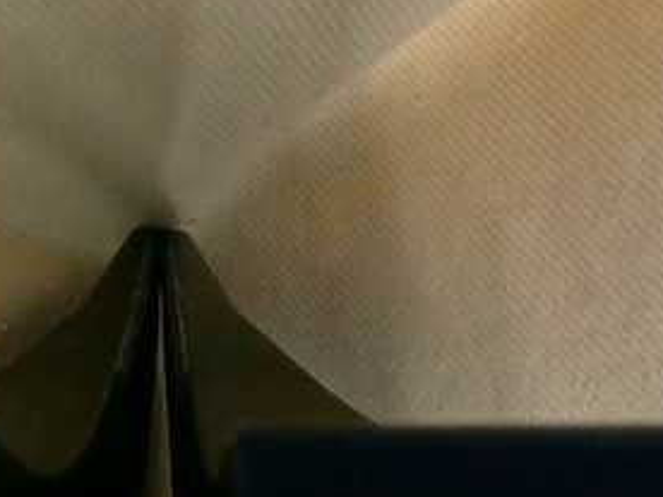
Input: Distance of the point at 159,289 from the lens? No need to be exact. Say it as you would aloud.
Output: Thirteen centimetres.
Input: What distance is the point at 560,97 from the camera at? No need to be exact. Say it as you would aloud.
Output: Fifteen centimetres.
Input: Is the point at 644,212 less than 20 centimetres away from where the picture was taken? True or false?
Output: True.
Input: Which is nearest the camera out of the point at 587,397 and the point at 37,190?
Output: The point at 37,190.
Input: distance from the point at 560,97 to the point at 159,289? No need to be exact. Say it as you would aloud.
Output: Seven centimetres.
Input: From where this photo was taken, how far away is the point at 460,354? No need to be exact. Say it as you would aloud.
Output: Fifteen centimetres.
